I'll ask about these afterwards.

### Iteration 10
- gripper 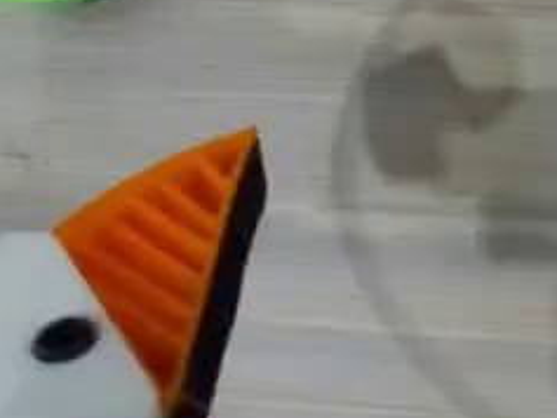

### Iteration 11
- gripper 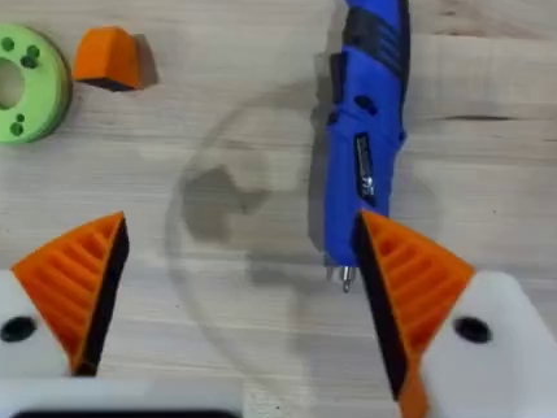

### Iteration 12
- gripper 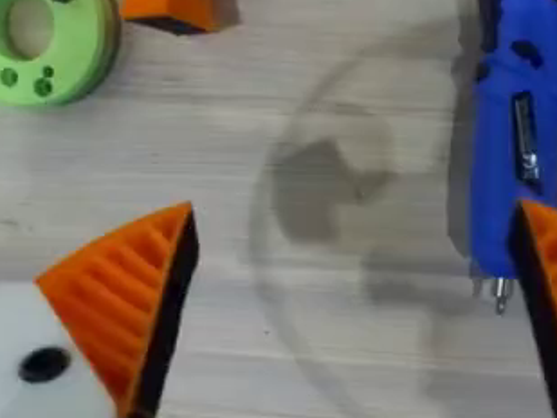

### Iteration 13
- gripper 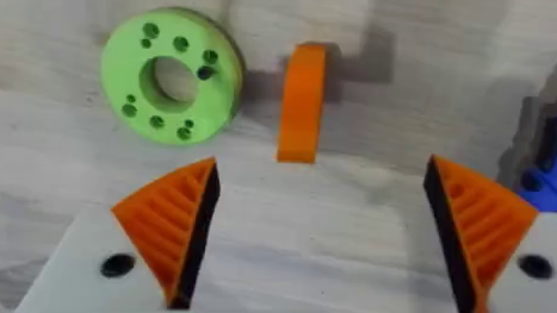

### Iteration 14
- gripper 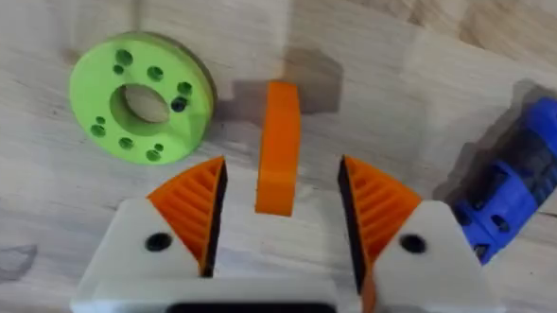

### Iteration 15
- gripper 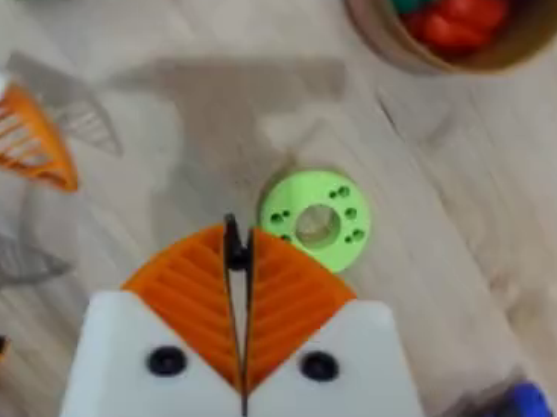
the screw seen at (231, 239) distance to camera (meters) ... 0.19
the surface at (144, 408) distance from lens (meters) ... 0.12
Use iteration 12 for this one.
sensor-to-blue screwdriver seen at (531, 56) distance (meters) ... 0.31
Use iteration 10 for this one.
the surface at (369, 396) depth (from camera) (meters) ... 0.41
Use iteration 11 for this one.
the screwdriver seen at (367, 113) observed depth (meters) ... 0.33
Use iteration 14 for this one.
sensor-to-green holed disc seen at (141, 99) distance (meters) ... 0.24
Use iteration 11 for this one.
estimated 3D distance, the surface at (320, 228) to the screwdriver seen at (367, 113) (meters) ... 0.10
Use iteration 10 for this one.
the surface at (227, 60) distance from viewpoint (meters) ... 0.38
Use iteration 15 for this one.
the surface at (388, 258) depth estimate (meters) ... 0.49
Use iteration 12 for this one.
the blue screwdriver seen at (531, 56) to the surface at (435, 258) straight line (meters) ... 0.12
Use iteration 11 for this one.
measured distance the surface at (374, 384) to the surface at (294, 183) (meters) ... 0.18
